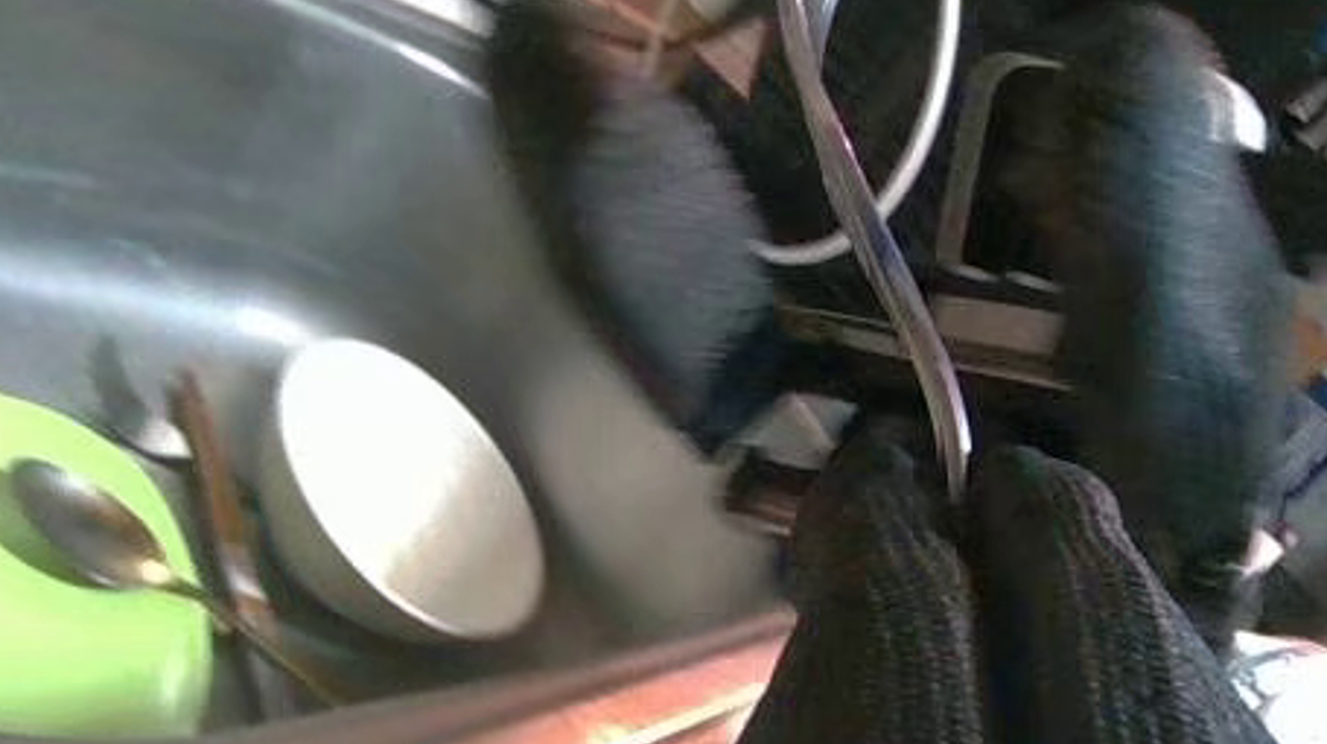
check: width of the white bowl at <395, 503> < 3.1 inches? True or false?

false

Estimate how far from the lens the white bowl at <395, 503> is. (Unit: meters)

0.570 meters

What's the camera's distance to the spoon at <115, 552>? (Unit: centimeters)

43.6 centimeters

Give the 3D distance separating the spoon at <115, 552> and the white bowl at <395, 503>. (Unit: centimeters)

14.8 centimeters

